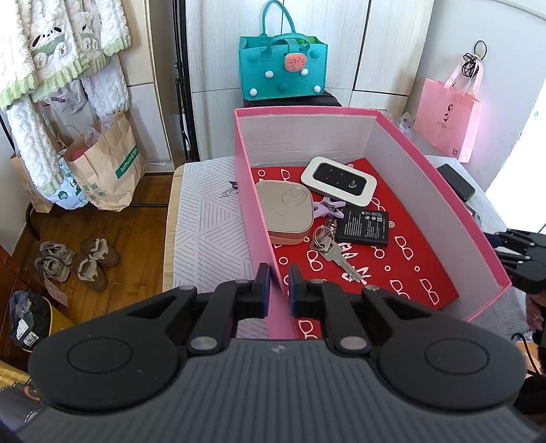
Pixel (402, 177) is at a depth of 303 mm.
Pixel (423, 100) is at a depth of 913 mm.
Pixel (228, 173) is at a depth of 365 mm.
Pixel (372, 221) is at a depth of 290 mm.
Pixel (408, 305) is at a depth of 75 mm.
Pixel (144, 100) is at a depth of 982 mm.
